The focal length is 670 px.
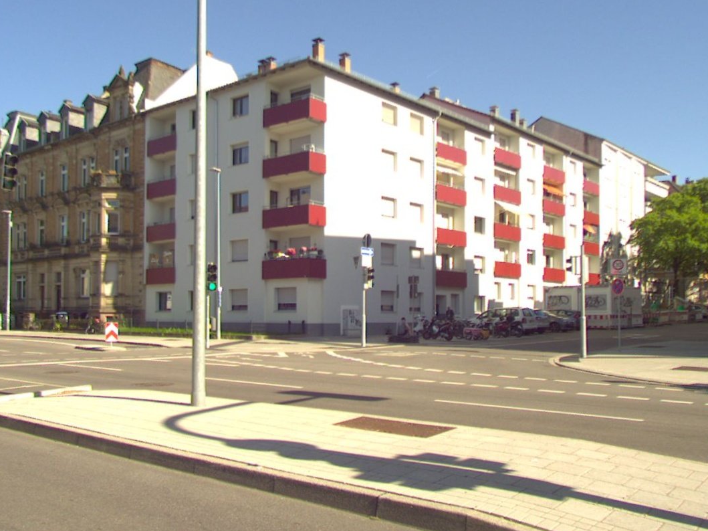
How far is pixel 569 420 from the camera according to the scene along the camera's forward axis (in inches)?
360

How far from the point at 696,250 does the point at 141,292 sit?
4708cm

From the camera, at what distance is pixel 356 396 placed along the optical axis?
12.0 m

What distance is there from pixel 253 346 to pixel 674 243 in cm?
4560

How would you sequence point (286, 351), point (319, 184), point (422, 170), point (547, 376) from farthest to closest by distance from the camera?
point (422, 170), point (319, 184), point (286, 351), point (547, 376)

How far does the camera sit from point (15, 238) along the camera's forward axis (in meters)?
54.2

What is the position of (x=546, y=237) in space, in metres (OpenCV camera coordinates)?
(15.70, -2.23, 56.55)

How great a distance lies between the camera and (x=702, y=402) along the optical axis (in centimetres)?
1226

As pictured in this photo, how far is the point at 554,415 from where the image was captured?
9678mm

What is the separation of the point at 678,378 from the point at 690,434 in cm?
916

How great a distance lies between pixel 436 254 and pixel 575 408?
35.4 m

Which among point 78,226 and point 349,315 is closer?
point 349,315

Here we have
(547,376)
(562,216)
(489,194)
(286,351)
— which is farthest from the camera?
(562,216)

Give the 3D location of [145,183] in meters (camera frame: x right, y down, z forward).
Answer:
(-13.87, -5.28, 43.49)

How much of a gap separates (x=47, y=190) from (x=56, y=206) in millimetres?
2375

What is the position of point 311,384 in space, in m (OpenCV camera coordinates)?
(-0.93, 2.48, 14.16)

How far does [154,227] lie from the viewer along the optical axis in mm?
43356

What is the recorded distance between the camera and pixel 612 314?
47.2 metres

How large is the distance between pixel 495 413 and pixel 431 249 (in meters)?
34.1

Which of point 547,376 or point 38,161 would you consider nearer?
point 547,376

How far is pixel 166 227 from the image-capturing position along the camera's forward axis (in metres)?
43.9

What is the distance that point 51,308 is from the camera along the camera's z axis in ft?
164

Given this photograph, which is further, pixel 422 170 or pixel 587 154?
pixel 587 154
